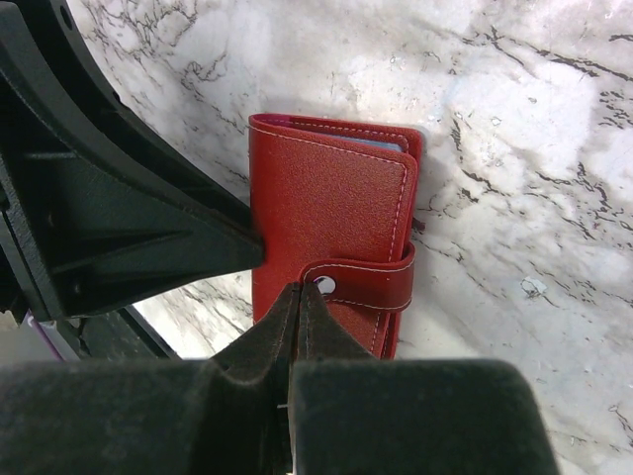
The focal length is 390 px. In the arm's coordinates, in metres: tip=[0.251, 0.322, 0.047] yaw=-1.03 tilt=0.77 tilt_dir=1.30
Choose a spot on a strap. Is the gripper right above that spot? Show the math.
Strap: pixel (379, 286)
Going straight down, the gripper lands at: (347, 263)
Offset right in the picture: about 0.025 m
Offset up in the picture: about 0.003 m
Picture right, in the arm's axes = (cos(yaw), sin(yaw)) = (cos(-1.03), sin(-1.03)) = (0.515, -0.857)
Picture up, in the arm's axes = (-sin(yaw), cos(yaw)) = (0.857, 0.515)
Move = offset right * picture right + offset up * picture up = 0.025 * (0.515, -0.857) + 0.003 * (0.857, 0.515) = (0.015, -0.020) m
Goal = tip + move = (0.251, 0.322) + (0.015, -0.020) = (0.266, 0.302) m
Length of the move = sqrt(0.015^2 + (-0.020)^2) = 0.025 m
Lined up (within 0.02 m)? 0.025 >= 0.02, so no
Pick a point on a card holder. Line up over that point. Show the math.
Card holder: pixel (334, 182)
Going straight down, the gripper lands at: (347, 263)
Offset right in the picture: about 0.007 m, ignoring height (the point only appears left of the landing spot because of the viewpoint)
Offset up in the picture: about 0.040 m
Picture right, in the arm's axes = (cos(yaw), sin(yaw)) = (cos(-1.03), sin(-1.03)) = (0.515, -0.857)
Picture up, in the arm's axes = (-sin(yaw), cos(yaw)) = (0.857, 0.515)
Move = offset right * picture right + offset up * picture up = 0.007 * (0.515, -0.857) + 0.040 * (0.857, 0.515) = (0.038, 0.015) m
Goal = tip + move = (0.251, 0.322) + (0.038, 0.015) = (0.289, 0.337) m
Length of the move = sqrt(0.038^2 + 0.015^2) = 0.041 m
Already lined up (within 0.02 m)? 0.041 >= 0.02, so no
